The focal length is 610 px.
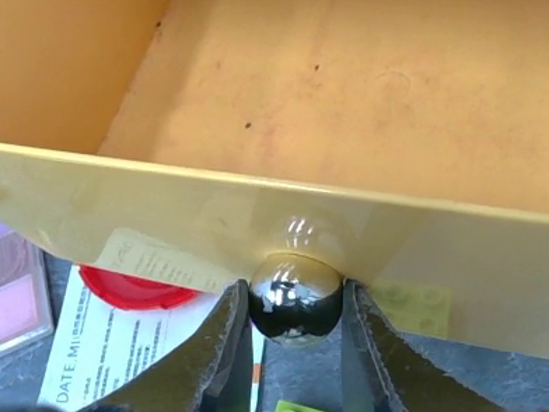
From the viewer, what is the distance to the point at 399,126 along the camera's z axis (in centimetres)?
20.4

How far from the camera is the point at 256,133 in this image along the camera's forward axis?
0.705ft

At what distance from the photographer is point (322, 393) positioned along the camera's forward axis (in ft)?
0.873

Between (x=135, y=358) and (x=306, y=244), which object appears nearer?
(x=306, y=244)

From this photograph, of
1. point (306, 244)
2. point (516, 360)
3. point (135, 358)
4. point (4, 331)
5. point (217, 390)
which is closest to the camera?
point (217, 390)

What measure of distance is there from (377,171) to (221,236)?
0.072 meters

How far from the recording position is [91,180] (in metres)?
0.140

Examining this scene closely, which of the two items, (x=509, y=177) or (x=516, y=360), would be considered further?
(x=516, y=360)

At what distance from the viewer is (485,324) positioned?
146mm

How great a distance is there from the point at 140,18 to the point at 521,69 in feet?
0.465

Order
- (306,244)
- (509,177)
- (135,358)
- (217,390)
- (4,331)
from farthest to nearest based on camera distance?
(4,331), (135,358), (509,177), (306,244), (217,390)

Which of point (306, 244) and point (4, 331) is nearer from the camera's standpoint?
point (306, 244)

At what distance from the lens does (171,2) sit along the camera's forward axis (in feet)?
0.833

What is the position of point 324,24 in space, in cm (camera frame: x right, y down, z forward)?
(1.9, -6.9, 23.2)

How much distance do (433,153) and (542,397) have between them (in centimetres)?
12.0

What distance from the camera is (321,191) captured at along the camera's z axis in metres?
0.117

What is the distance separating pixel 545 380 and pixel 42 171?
0.210 metres

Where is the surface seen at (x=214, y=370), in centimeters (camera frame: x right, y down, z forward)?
(-0.9, 2.5, 9.1)

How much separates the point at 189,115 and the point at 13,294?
17.3 cm

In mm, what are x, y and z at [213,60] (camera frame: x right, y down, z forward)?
(-23, -55, 235)

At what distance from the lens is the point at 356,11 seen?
9.10 inches

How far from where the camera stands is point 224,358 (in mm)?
96

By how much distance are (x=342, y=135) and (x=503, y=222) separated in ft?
0.347
